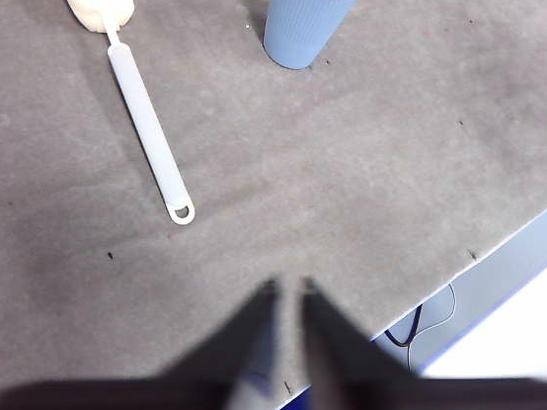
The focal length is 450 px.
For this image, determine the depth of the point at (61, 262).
322 mm.
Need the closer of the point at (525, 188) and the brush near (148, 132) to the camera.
The brush near (148, 132).
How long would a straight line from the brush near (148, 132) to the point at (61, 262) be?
117 mm.
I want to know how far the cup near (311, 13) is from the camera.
390 mm.
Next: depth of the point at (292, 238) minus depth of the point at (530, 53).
-219 mm.
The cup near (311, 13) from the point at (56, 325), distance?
315 mm.
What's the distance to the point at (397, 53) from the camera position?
524 mm.
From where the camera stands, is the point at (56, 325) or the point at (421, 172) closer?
The point at (56, 325).
